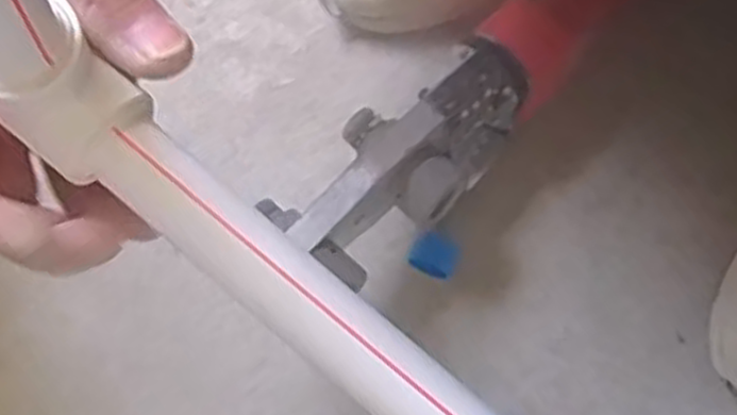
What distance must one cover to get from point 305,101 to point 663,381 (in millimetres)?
292

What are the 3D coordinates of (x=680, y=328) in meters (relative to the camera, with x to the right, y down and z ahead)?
(0.190, 0.074, 0.515)

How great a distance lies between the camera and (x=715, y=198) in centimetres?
53.3

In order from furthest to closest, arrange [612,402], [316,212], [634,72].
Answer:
[634,72], [612,402], [316,212]

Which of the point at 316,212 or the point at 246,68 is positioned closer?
the point at 316,212

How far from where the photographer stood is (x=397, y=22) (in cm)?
57.1

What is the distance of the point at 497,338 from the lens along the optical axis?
519 millimetres

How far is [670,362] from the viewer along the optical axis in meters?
0.51

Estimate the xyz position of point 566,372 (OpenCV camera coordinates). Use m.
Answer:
(0.120, 0.100, 0.512)

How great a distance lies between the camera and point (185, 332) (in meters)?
0.54

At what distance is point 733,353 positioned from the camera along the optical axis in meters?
0.48

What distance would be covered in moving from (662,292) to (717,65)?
154mm

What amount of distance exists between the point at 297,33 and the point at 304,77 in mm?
34

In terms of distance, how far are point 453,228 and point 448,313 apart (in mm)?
56

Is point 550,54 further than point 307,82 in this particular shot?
No

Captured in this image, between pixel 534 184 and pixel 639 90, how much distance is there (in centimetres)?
9.4

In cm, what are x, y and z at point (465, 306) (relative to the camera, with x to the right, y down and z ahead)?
(6.0, 6.2, 52.7)

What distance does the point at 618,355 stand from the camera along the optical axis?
1.686 ft

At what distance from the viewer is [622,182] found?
544mm

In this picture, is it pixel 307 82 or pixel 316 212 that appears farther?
pixel 307 82

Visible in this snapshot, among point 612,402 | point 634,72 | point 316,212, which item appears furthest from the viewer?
point 634,72

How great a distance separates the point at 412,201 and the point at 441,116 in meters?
0.05

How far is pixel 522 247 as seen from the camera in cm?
53.8
